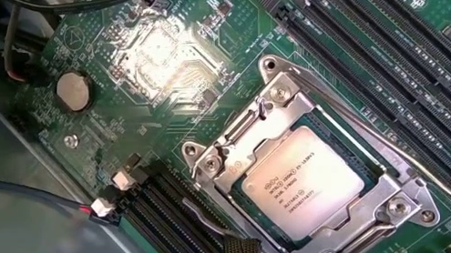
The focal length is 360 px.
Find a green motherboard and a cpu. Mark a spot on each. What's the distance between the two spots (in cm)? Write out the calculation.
Green motherboard: at (151, 55), depth ~ 17.5 cm
Cpu: at (304, 184), depth ~ 15.7 cm
Difference in the image plane ~ 9.3 cm
Depth difference = 17.5 - 15.7 = 1.8 cm
Distance = sqrt(difference in the image plane**2 + depth difference**2) = sqrt(9.3**2 + 1.8**2) = 9.5 cm
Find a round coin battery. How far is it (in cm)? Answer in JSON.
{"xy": [73, 90], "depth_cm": 18.5}
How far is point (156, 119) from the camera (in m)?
0.180
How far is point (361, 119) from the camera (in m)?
0.136
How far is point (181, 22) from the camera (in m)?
0.167
